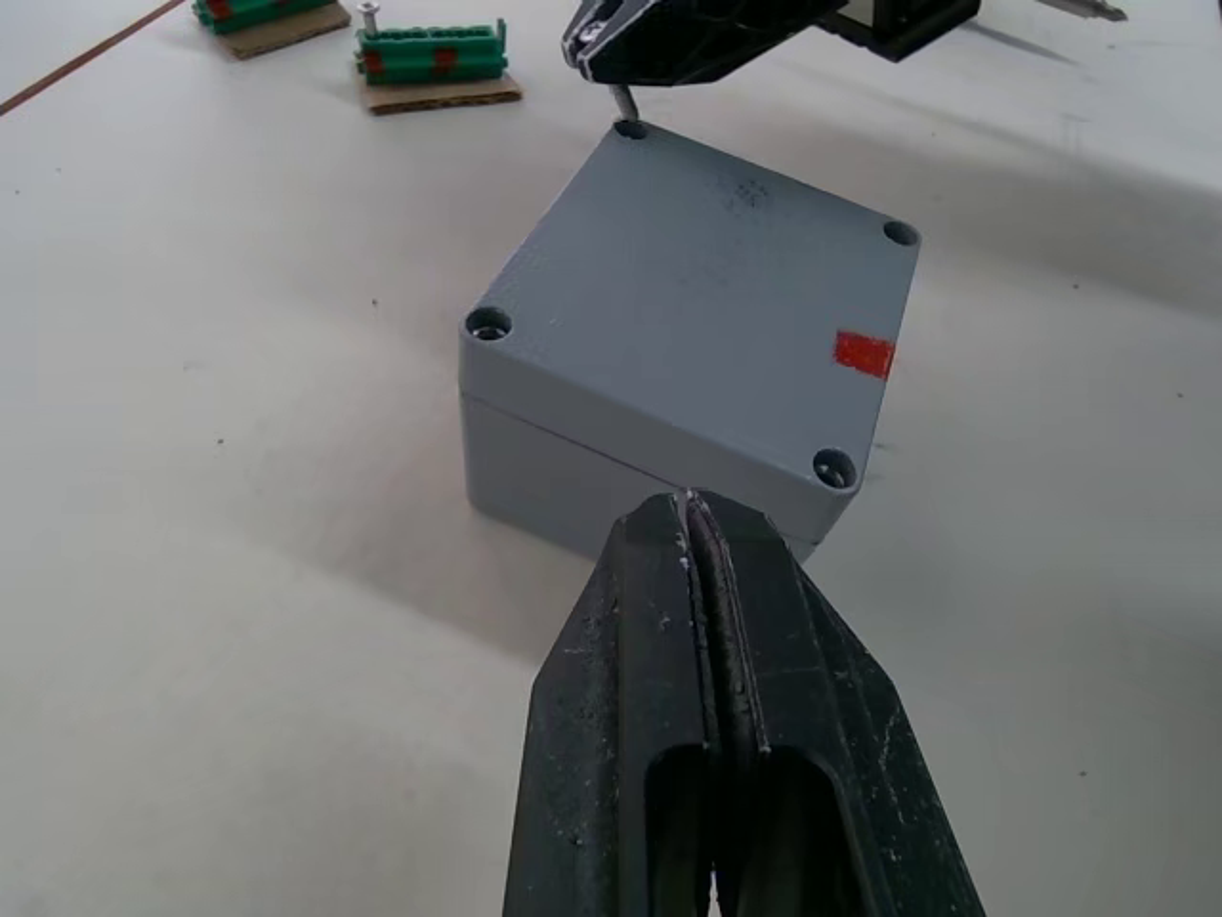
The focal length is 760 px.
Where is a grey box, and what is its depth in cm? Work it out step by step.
Pixel: (690, 329)
Endpoints: (489, 289), (870, 436)
Size in pixels = √((870 − 489)² + (436 − 289)²) = 408 px
Real size ≈ 7.0 cm
Depth = focal length × real size ÷ size in pixels = 760 × 7.0 ÷ 408 = 13.0 cm
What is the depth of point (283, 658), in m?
0.148
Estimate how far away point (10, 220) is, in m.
0.196
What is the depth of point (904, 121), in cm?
29.3
